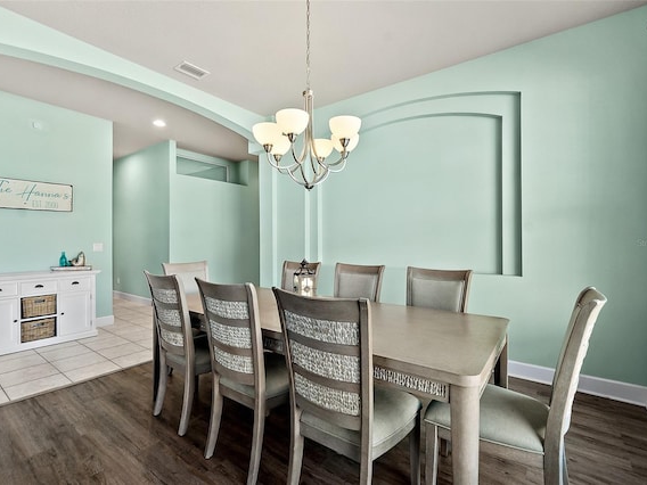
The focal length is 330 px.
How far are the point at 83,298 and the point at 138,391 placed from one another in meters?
2.07

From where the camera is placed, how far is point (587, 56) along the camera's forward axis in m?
2.69

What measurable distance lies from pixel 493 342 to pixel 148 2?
9.99ft

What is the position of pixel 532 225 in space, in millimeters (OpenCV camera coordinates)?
(1793, -142, 2886)

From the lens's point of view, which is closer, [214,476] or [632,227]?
[214,476]

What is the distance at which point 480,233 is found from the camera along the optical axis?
3205 millimetres

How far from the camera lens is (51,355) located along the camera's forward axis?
11.2 ft

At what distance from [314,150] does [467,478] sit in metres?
2.00

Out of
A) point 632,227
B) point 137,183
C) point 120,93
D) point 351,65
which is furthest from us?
point 137,183

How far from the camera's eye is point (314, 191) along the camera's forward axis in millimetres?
4292

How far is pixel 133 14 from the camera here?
7.81ft

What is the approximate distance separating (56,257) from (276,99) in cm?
350

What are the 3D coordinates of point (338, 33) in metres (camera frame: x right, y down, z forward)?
(0.12, -1.69, 2.67)

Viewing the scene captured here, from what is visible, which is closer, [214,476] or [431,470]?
[431,470]

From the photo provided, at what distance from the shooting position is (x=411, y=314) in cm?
207

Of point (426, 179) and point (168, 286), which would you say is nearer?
point (168, 286)

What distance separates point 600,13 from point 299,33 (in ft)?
7.57

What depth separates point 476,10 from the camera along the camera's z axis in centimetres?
247

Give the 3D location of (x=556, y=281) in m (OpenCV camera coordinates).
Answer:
(1.94, 0.33, 2.81)

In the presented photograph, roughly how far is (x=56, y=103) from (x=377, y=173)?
4114 millimetres

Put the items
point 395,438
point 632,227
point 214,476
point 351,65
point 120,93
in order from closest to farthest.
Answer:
1. point 395,438
2. point 214,476
3. point 632,227
4. point 351,65
5. point 120,93

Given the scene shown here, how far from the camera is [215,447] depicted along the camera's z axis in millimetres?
1957

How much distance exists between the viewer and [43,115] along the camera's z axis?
404cm
